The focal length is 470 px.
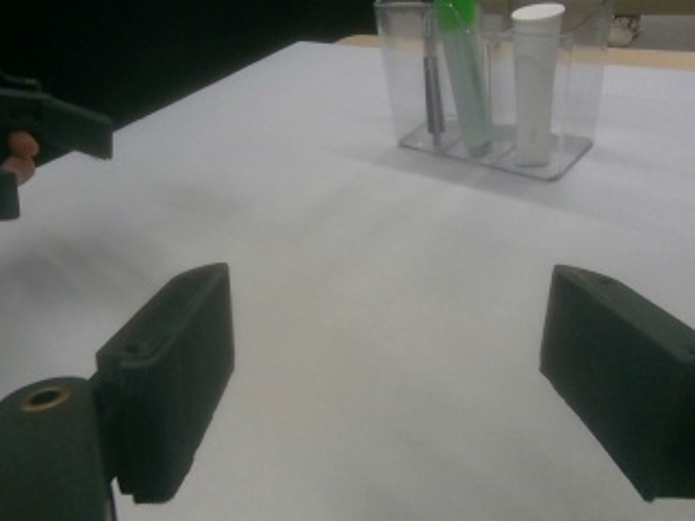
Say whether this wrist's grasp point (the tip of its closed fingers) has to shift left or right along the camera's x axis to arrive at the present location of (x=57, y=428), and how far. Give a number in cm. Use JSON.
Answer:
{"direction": "left", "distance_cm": 4.2}

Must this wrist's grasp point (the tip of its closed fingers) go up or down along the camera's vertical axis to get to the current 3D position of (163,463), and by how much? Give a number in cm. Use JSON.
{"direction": "down", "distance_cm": 2.2}

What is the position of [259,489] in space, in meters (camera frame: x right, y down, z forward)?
(-0.033, 0.086, 0.177)

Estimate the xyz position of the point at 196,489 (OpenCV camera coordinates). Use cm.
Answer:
(-5.8, 8.9, 18.2)

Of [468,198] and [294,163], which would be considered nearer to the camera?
[468,198]

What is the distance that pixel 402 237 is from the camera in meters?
0.275

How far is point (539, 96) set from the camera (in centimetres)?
26.0

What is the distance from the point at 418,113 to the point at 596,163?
119 mm

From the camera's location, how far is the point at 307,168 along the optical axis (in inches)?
14.32

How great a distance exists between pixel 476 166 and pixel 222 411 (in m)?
0.223

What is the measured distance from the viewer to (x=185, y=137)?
1.514ft

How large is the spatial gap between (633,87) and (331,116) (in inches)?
9.62

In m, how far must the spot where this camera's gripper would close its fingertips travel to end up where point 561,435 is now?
0.106

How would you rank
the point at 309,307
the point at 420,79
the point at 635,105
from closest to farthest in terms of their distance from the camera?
the point at 309,307 < the point at 420,79 < the point at 635,105

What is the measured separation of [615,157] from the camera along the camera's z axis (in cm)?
29.5

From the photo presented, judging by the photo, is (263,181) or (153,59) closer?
(263,181)

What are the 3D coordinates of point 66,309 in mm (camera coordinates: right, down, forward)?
(-173, 30, 287)

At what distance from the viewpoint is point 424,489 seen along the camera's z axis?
0.165 metres

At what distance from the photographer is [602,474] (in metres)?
0.157

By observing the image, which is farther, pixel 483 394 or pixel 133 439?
pixel 483 394

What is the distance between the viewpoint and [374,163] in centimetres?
34.9

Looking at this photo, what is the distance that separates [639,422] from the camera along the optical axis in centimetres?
7.1

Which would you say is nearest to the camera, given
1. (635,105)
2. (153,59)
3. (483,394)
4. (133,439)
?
(133,439)

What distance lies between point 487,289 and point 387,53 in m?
0.181

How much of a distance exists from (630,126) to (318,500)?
12.11 inches

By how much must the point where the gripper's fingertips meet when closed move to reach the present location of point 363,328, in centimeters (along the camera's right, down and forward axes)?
(0.0, 2.6, 11.5)

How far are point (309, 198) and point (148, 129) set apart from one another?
26.9cm
